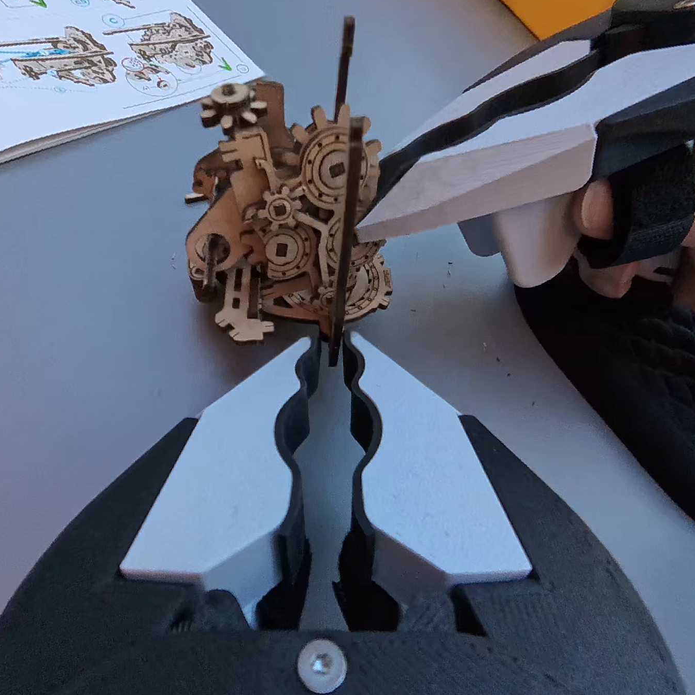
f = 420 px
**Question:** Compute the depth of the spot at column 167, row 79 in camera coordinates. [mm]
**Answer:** 213 mm.

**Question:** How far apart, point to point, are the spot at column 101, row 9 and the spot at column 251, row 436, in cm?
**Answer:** 25.2 cm.

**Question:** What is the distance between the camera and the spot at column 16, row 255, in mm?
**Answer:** 152 mm.

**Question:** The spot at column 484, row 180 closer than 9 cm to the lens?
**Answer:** No.

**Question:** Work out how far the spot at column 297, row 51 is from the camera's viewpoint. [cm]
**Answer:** 25.5 cm.

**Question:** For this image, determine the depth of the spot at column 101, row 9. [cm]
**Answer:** 21.9 cm.

